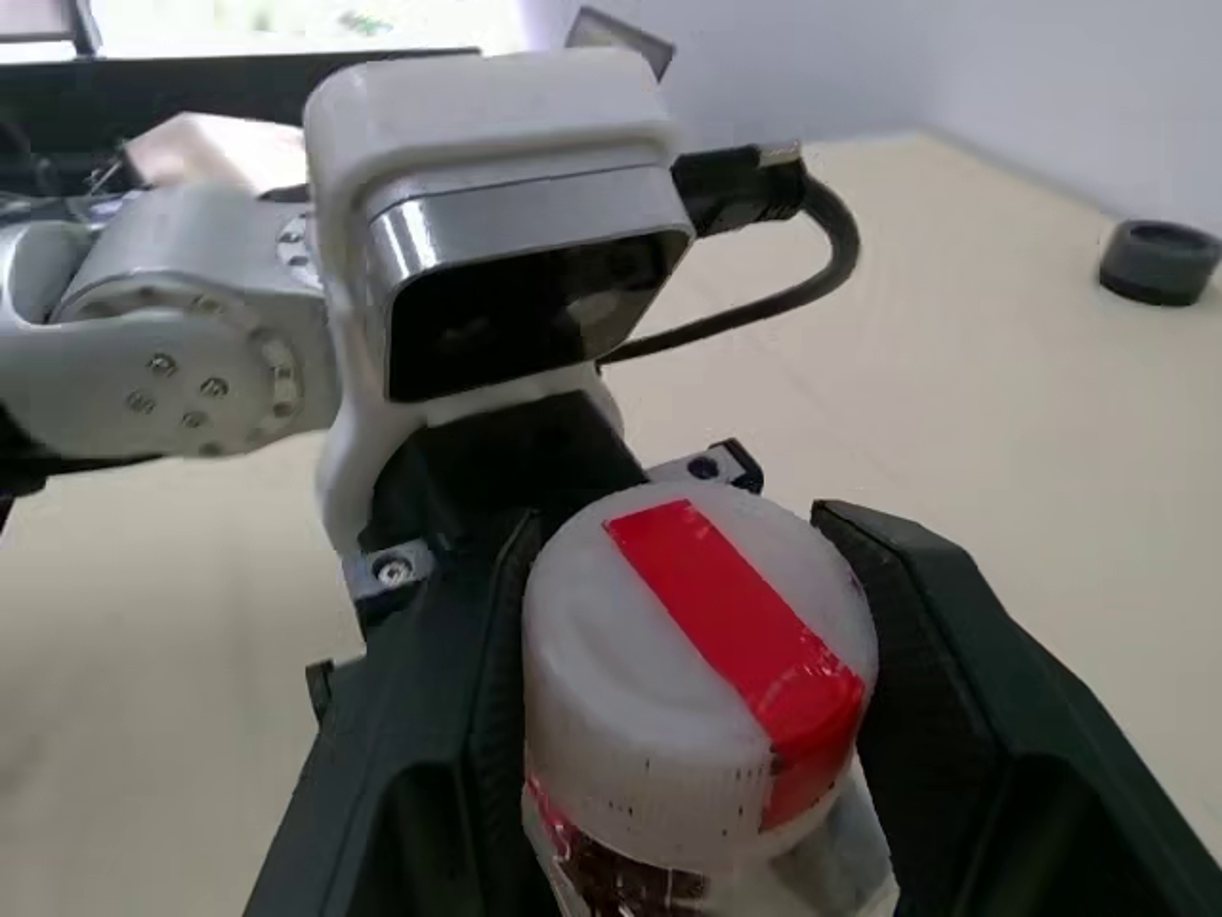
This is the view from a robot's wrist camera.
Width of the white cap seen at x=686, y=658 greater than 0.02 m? yes
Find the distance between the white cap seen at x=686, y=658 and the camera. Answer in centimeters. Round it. 7
